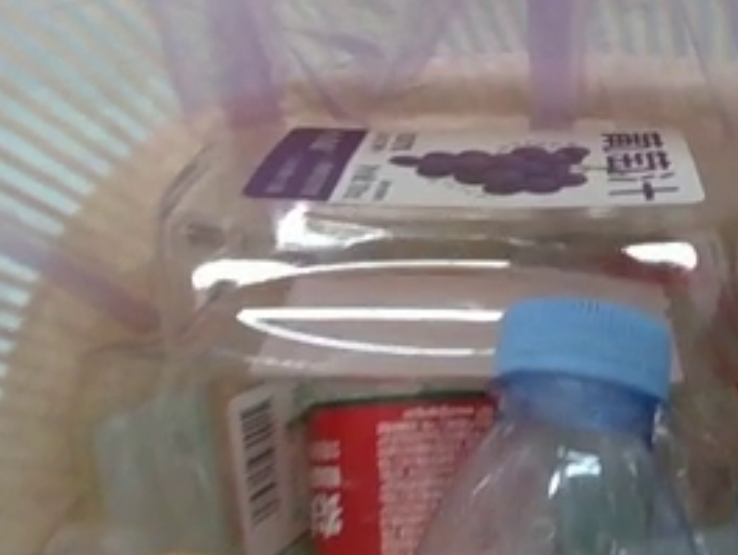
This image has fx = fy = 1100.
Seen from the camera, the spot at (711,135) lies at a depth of 23.9 centimetres.
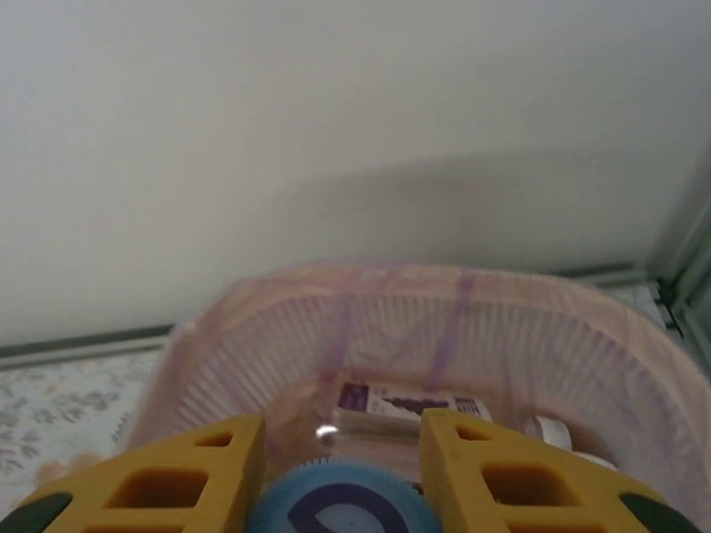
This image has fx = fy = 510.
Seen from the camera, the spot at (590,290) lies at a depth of 23.6 centimetres.
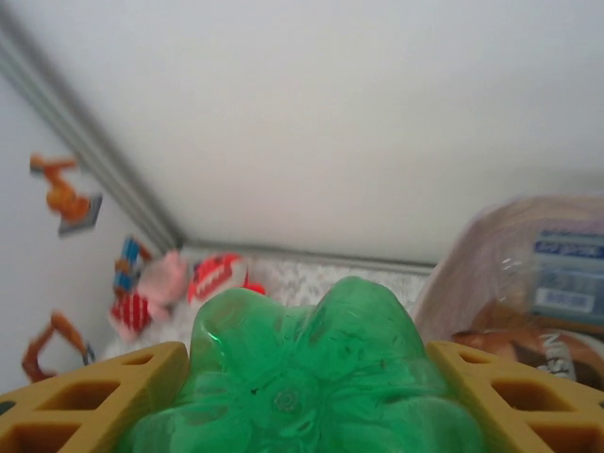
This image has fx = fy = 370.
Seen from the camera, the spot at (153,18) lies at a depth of 54.9 centimetres.
